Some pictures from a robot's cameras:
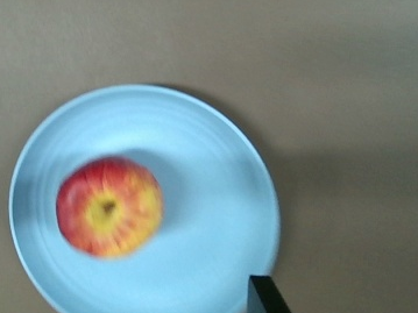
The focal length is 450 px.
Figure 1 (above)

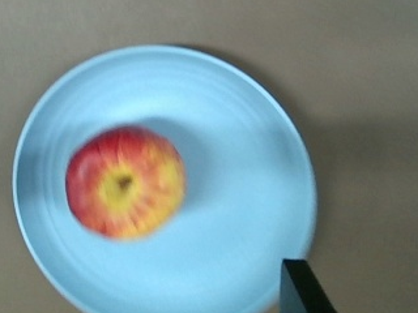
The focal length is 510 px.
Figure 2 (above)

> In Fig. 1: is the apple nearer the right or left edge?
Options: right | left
left
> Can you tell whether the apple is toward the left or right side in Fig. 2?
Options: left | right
left
